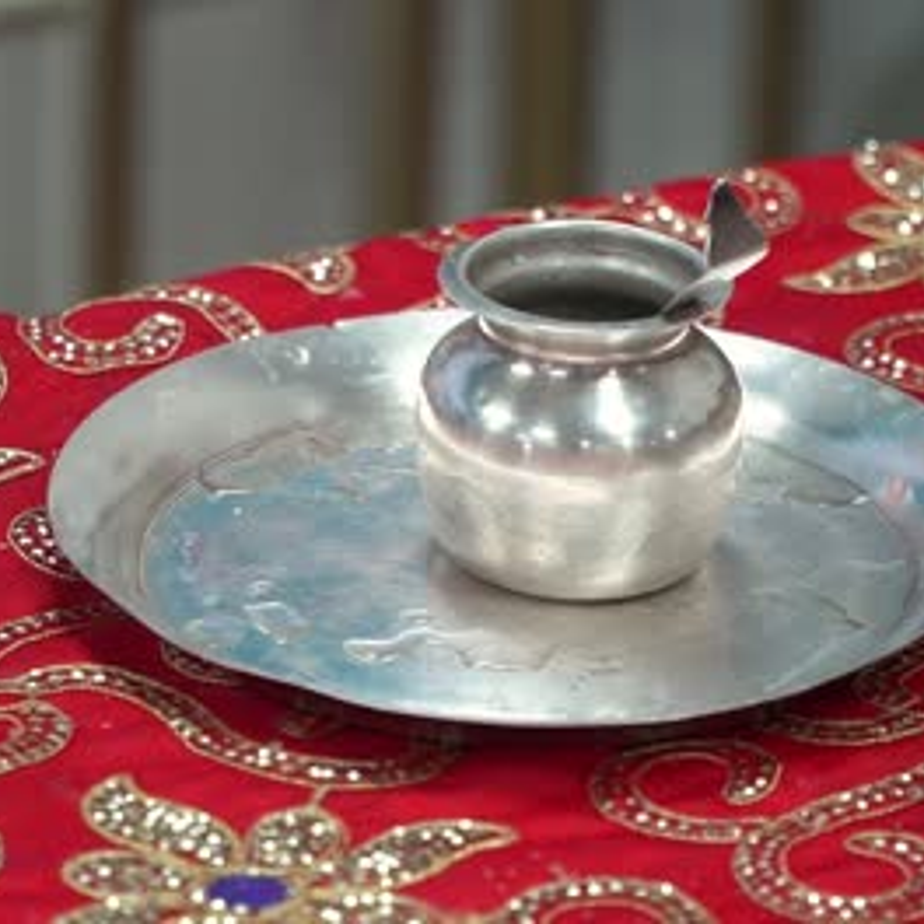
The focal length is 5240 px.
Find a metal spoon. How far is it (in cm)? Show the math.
Pixel: (719, 257)
Edge pixels: (687, 320), (740, 201)
Apparent size = √((740 − 687)² + (320 − 201)²) = 130 px
Physical size ≈ 3.7 cm
Distance from the camera = focal length × physical size / apparent size = 5240 × 3.7 / 130 = 149.1 cm
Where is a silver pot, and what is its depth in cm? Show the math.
Pixel: (579, 414)
Edge pixels: (565, 222), (589, 596)
Apparent size = √((589 − 565)² + (596 − 222)²) = 375 px
Physical size ≈ 10.6 cm
Distance from the camera = focal length × physical size / apparent size = 5240 × 10.6 / 375 = 148.1 cm
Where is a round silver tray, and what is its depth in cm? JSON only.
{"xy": [414, 635], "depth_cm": 148.3}
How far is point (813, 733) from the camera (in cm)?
146.1
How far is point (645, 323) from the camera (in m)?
1.460
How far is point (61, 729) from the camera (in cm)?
145.7
